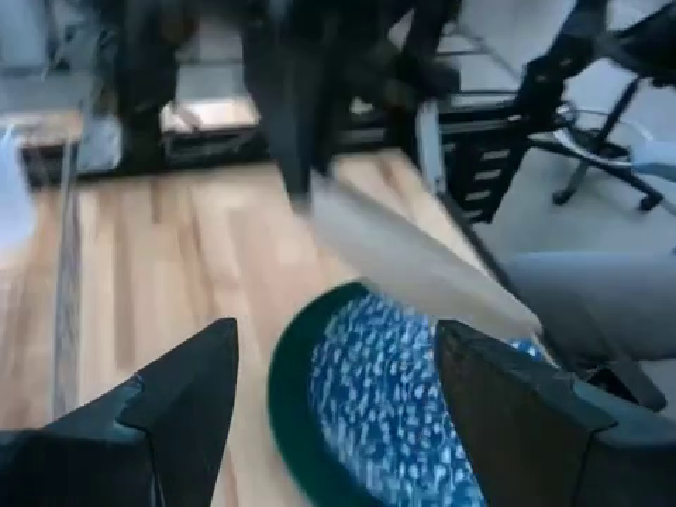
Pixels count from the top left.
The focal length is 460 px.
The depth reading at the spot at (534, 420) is 72 millimetres.
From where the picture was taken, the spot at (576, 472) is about 64 millimetres away.
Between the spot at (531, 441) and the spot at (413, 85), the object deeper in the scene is the spot at (413, 85).
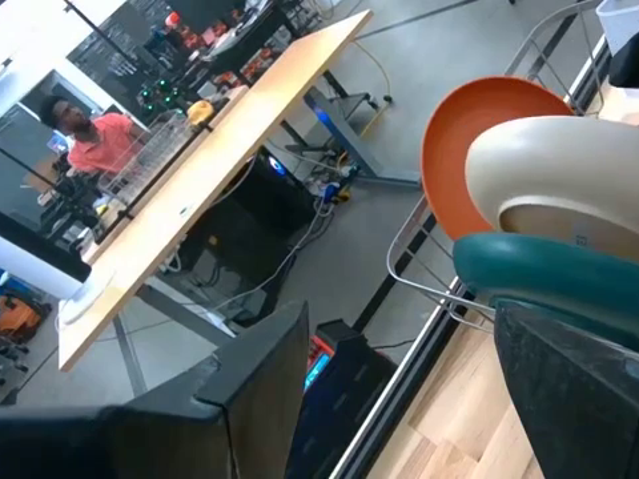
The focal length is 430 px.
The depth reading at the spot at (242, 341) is 82 millimetres.
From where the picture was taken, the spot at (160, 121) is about 2586 millimetres away.
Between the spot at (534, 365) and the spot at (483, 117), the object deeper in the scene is the spot at (483, 117).
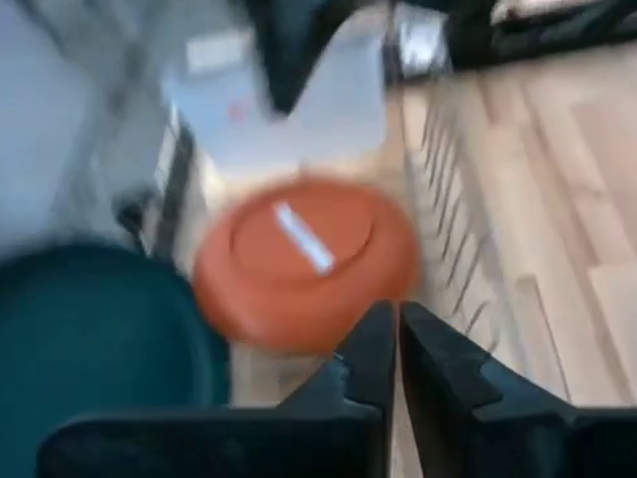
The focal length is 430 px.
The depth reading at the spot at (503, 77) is 492 millimetres.
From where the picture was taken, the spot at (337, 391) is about 62 millimetres away.
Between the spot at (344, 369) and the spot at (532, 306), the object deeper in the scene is the spot at (532, 306).
